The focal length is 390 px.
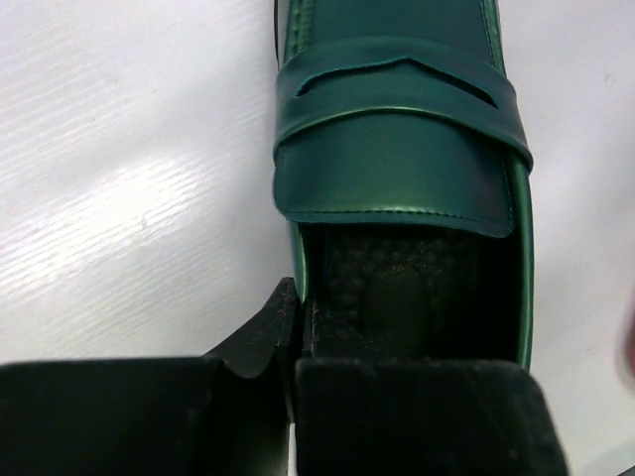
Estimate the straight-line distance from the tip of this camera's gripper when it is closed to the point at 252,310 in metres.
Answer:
0.060

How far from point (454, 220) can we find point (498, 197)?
0.023m

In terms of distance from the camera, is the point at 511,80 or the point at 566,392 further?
the point at 566,392

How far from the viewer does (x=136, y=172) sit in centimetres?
17.9

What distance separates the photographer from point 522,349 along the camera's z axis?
0.127 metres

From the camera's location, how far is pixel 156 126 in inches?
6.96

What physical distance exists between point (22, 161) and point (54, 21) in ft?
0.202

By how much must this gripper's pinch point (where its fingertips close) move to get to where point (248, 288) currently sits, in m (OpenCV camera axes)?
(-0.030, 0.006, 0.047)

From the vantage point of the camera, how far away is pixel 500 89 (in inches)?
4.66

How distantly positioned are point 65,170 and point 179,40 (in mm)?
78

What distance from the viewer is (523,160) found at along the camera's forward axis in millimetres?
119

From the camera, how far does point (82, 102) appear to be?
6.72 inches

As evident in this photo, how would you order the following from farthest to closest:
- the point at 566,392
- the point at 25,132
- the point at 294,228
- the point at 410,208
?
the point at 566,392 > the point at 25,132 > the point at 294,228 > the point at 410,208

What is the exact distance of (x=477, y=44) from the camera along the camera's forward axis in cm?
13.0

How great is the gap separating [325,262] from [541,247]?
0.144 m

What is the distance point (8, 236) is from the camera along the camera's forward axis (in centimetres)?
17.6

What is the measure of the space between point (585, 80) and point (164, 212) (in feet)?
0.745

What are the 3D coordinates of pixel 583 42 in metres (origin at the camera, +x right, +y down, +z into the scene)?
(0.137, -0.105, 0.199)

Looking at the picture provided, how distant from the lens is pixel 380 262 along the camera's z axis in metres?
0.142

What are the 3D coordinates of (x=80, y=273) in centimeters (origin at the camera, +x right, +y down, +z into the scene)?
(-11.4, 1.4, 18.3)

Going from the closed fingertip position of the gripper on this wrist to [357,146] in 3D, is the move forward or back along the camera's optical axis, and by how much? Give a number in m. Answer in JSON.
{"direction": "back", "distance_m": 0.047}

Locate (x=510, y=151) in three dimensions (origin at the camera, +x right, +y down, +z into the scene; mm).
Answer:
(58, -28, 118)

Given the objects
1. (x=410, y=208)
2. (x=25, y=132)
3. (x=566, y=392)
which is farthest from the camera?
(x=566, y=392)

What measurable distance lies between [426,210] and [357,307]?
5.6cm

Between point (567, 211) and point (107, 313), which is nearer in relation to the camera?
point (107, 313)

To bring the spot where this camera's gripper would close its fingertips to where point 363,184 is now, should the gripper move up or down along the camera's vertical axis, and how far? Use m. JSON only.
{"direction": "up", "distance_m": 0.031}

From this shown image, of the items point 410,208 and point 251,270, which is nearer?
point 410,208
